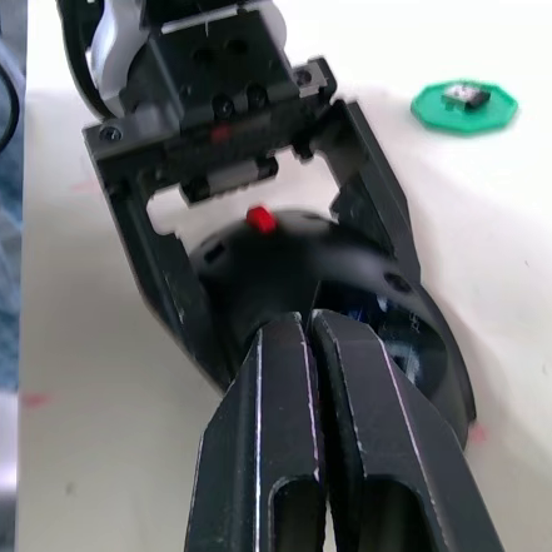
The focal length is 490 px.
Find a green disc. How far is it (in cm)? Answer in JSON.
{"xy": [432, 107], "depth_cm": 22.4}
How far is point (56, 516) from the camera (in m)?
0.12
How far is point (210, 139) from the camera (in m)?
0.14
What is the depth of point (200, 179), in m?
0.16
